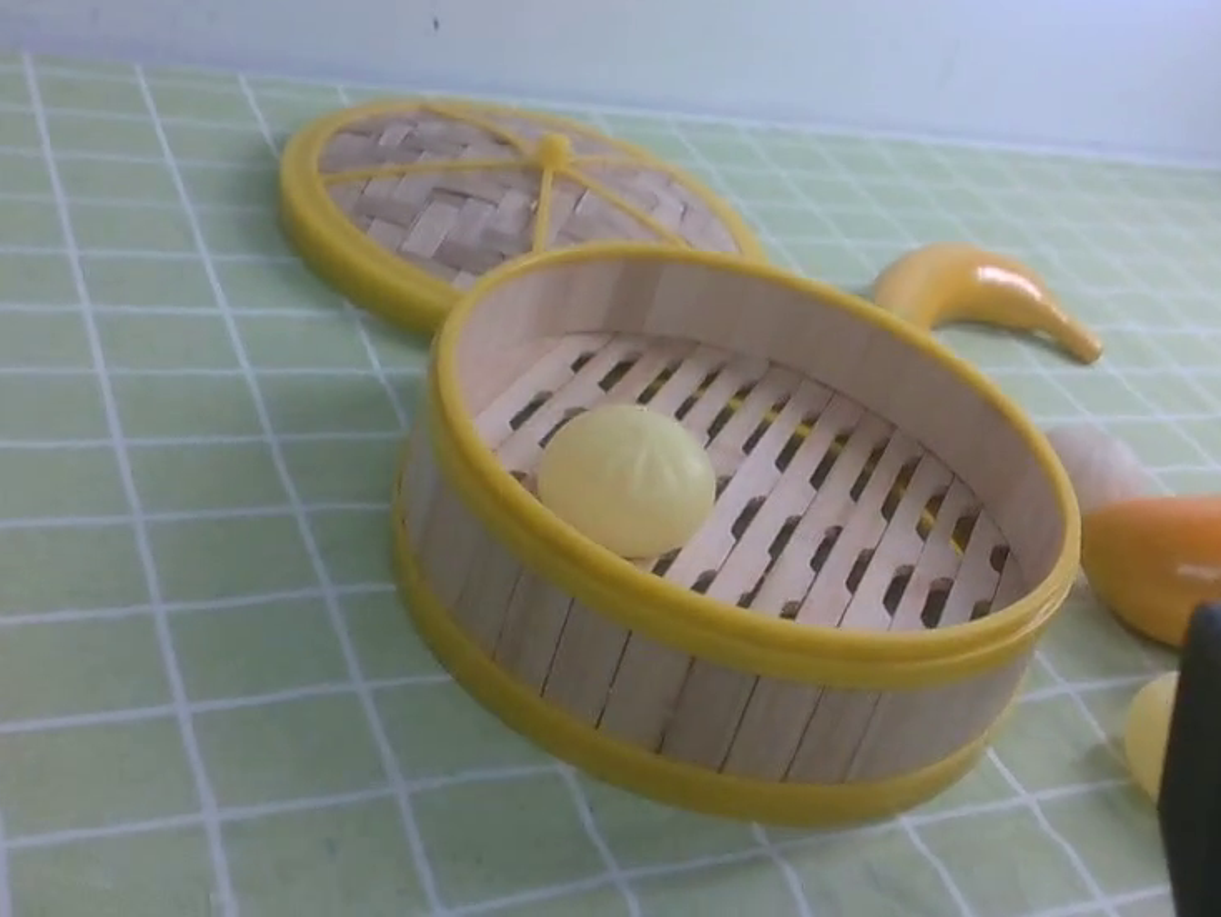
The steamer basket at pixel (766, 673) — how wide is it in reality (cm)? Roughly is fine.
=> approx. 19 cm
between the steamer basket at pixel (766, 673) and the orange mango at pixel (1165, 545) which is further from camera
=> the orange mango
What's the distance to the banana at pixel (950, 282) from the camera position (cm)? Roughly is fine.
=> approx. 70 cm
